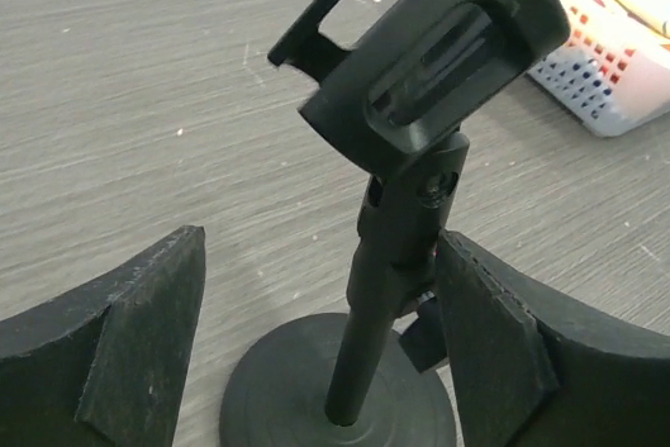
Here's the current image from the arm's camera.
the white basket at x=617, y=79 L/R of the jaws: right
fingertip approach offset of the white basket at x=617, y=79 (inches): 9.0
